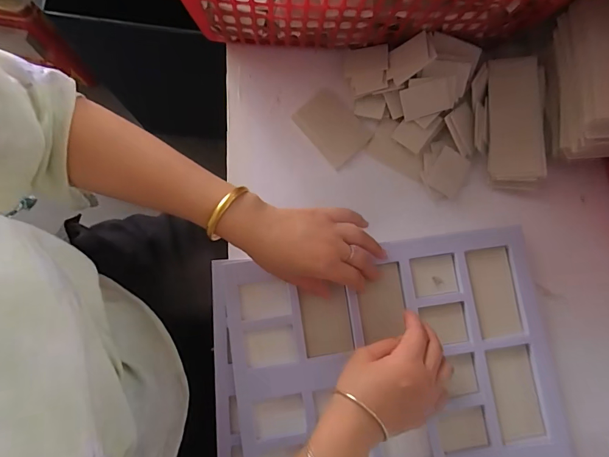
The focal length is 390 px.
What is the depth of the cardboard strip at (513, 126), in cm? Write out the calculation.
Edge pixels: (516, 57), (516, 181)
Real size ≈ 14.8 cm
Size in the image = 181 - 57 = 124 px
Distance from the camera = focal length · real size / size in the image = 390 · 14.8 / 124 = 46.5 cm
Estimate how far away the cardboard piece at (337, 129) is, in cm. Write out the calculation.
Edge pixels: (308, 100), (356, 154)
Real size ≈ 9.0 cm
Size in the image = √((356 - 308)² + (154 - 100)²) = 72 px
Distance from the camera = focal length · real size / size in the image = 390 · 9.0 / 72 = 48.8 cm
